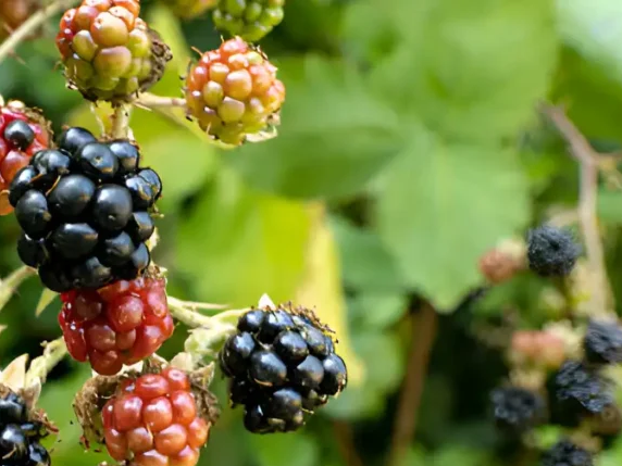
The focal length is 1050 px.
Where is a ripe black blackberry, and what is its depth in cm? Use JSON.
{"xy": [85, 212], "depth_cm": 15.9}
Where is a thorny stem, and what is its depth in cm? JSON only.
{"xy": [586, 205], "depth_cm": 24.9}
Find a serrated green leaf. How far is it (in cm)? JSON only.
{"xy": [448, 213], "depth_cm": 26.8}
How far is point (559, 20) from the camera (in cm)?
27.0
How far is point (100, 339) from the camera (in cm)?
16.6
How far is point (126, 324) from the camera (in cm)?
16.5
